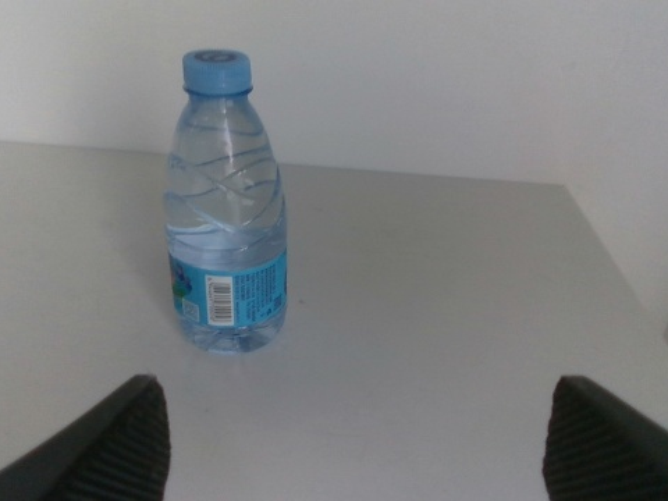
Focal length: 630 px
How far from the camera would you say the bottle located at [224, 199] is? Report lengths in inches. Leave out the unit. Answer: 12.7
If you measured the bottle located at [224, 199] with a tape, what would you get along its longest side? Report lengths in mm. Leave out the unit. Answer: 166
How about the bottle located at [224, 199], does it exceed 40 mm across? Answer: yes
